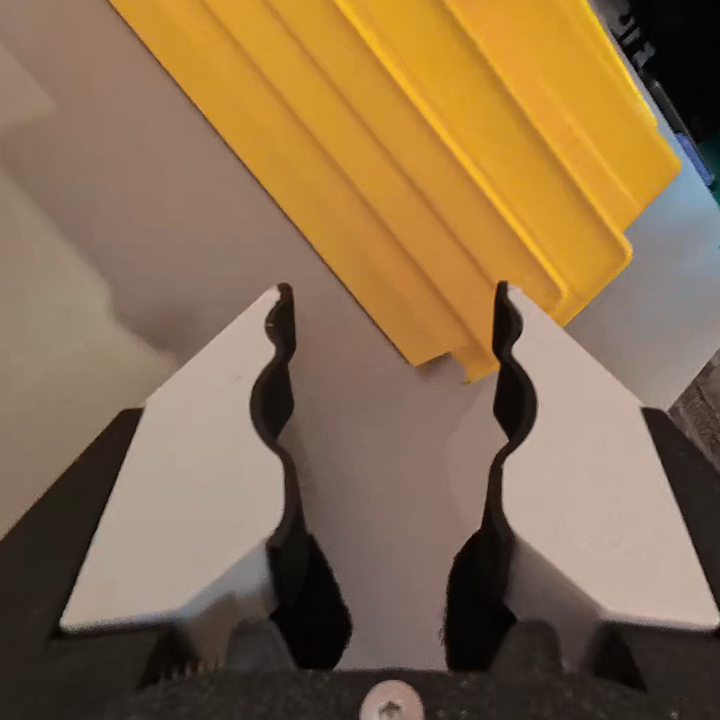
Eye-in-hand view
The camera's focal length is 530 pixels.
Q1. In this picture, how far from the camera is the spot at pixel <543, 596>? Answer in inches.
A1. 2.7 in

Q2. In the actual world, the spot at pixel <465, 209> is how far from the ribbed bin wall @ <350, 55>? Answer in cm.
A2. 6.7 cm

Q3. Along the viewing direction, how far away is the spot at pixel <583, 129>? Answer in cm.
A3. 27.0 cm

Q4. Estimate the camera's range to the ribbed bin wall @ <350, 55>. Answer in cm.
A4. 18.5 cm

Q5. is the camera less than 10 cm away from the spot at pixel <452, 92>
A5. no

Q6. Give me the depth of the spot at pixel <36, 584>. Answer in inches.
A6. 2.7 in

